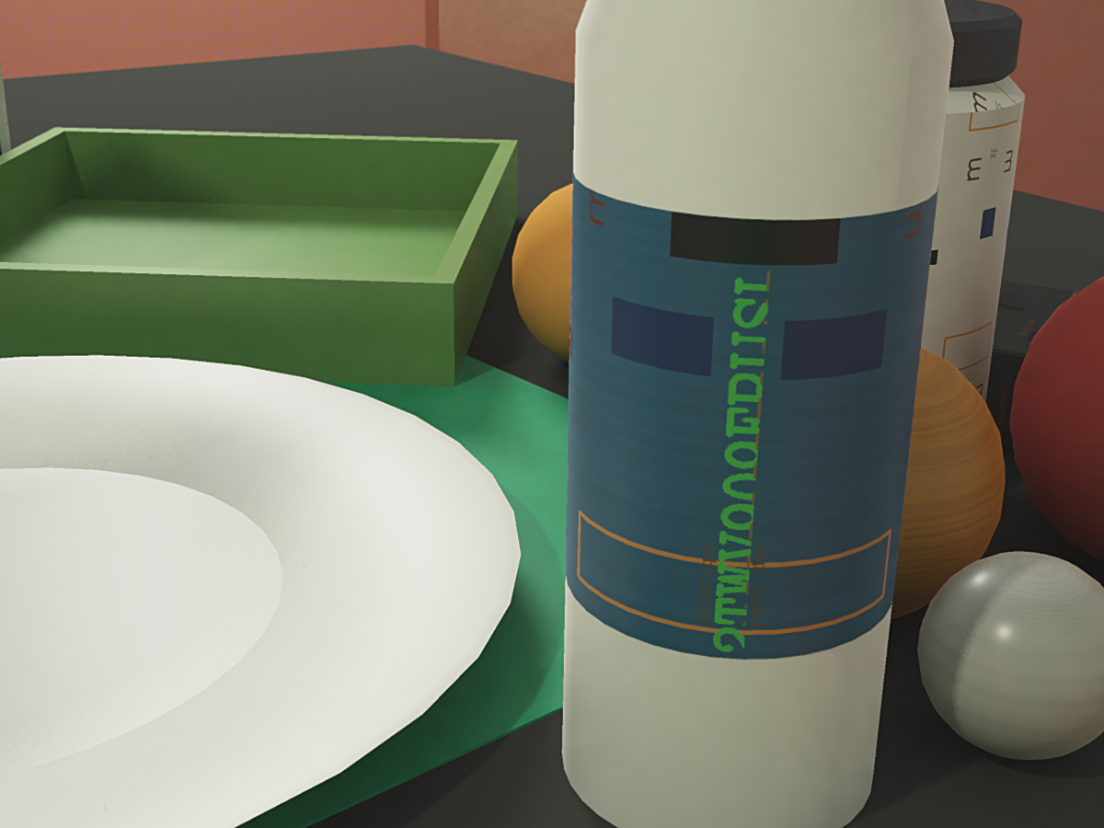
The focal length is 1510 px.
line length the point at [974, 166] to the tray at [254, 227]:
368 mm
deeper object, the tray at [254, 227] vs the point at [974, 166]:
the tray at [254, 227]
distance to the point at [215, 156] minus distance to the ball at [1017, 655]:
402 mm
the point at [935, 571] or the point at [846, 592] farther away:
the point at [935, 571]
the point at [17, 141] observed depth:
822 mm
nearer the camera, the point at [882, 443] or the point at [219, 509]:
the point at [882, 443]
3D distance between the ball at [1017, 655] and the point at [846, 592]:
44 mm
